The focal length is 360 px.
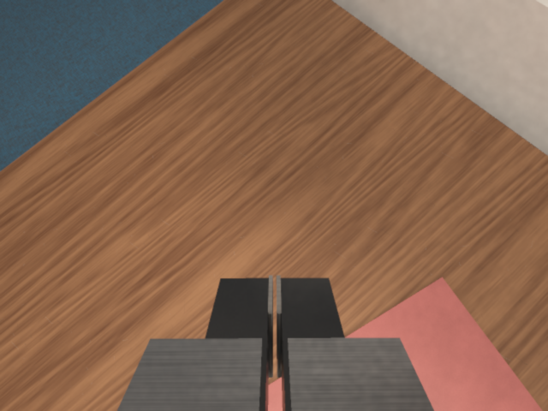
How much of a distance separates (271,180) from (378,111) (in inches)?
5.92

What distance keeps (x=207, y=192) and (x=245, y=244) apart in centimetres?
7.8

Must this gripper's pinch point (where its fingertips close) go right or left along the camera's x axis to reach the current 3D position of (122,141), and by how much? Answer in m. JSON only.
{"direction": "left", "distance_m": 0.191}

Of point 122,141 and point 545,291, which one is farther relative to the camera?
point 122,141

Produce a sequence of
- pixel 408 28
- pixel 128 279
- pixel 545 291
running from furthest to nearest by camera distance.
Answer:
1. pixel 408 28
2. pixel 128 279
3. pixel 545 291

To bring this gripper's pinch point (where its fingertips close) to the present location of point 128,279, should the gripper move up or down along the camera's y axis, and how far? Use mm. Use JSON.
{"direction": "down", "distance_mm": 53}

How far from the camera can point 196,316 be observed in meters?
0.37

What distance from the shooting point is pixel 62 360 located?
1.221 ft

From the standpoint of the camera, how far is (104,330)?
376mm

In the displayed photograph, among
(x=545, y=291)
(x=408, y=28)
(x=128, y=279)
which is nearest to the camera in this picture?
(x=545, y=291)

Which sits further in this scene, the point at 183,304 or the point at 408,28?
the point at 408,28

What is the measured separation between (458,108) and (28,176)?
0.53 metres

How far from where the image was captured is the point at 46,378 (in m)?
0.37

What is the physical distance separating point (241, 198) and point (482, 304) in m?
0.26

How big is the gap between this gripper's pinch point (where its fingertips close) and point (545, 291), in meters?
0.35

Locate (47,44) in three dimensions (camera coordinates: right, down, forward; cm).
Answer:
(-95.5, -68.0, 149.9)

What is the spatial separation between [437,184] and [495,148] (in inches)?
2.96

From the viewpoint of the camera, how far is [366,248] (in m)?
0.37

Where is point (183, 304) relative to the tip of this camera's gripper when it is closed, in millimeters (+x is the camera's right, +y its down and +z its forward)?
(-95, 76, 274)

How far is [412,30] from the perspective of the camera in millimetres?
423

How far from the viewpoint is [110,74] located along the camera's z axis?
1.40 meters

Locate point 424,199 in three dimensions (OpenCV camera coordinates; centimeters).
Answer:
(15.9, -0.6, 37.7)

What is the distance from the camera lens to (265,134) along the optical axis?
0.43 metres

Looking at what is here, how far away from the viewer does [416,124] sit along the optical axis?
1.329ft

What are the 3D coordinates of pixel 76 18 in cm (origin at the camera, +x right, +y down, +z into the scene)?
(-84.6, -80.2, 152.5)

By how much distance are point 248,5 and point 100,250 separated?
378 millimetres
